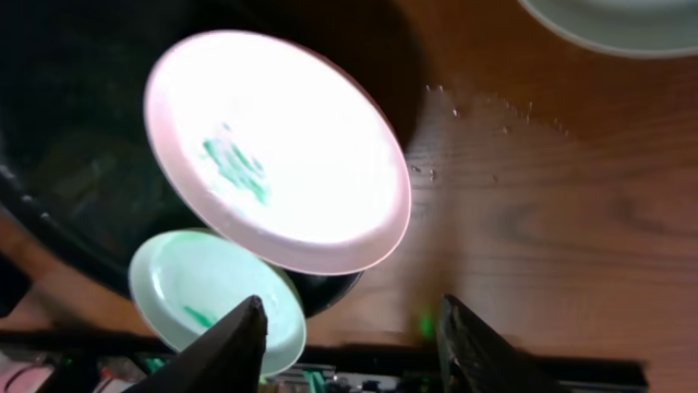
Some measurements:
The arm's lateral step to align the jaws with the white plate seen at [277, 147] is 4.9 cm left.
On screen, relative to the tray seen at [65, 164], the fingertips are lower.
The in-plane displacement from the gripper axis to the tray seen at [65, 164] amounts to 24.8 cm left and 3.2 cm down.
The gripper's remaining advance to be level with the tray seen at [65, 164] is 21.8 cm.
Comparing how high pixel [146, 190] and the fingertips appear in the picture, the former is higher.
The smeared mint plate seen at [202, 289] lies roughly 30.9 cm from the fingertips.
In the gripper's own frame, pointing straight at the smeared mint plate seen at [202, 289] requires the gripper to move down.
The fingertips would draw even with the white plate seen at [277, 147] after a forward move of 16.8 cm.
